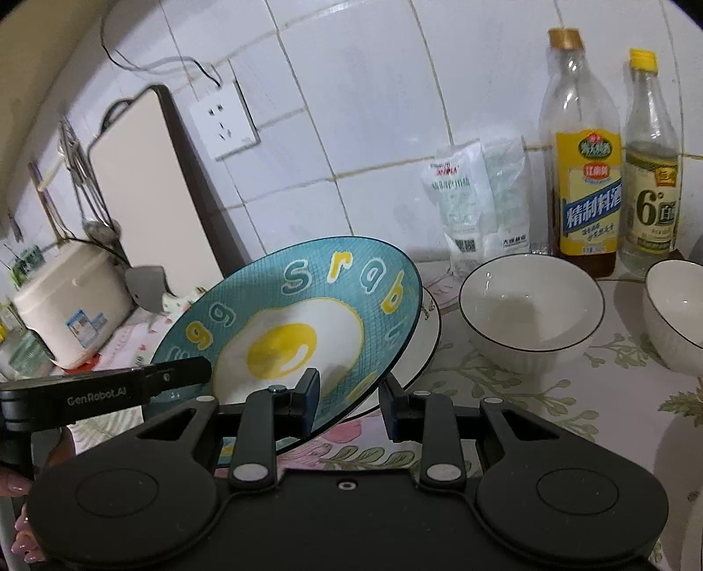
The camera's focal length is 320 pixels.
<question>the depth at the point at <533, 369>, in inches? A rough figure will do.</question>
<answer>8 inches</answer>
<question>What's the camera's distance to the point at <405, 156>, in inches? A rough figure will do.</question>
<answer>13 inches</answer>
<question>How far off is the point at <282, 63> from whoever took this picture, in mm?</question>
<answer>301 millimetres</answer>
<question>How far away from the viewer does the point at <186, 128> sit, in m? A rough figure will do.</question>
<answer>0.39 metres</answer>
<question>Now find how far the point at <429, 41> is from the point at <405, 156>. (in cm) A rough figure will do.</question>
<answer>14 centimetres</answer>
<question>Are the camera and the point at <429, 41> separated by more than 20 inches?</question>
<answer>No</answer>
